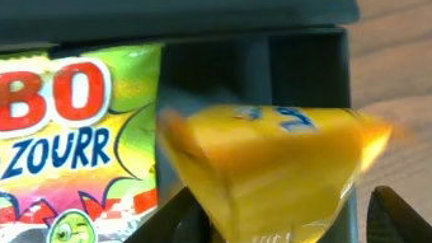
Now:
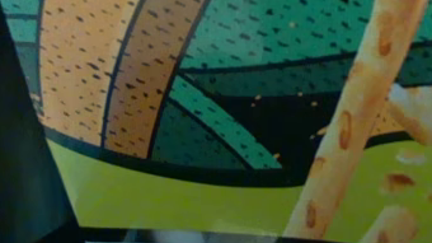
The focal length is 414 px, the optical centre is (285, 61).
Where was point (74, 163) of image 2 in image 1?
out of view
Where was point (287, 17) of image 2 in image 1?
out of view
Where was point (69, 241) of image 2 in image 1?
on the gripper
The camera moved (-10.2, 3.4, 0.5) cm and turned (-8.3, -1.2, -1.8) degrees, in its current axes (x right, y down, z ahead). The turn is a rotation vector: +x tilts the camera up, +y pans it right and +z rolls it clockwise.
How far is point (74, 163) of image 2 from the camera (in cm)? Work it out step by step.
Match in image 1: out of view, so can't triangulate
Estimated depth ≈ 5.7 cm
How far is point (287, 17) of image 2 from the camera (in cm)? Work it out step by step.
Match in image 1: out of view, so can't triangulate
Estimated depth ≈ 4.4 cm
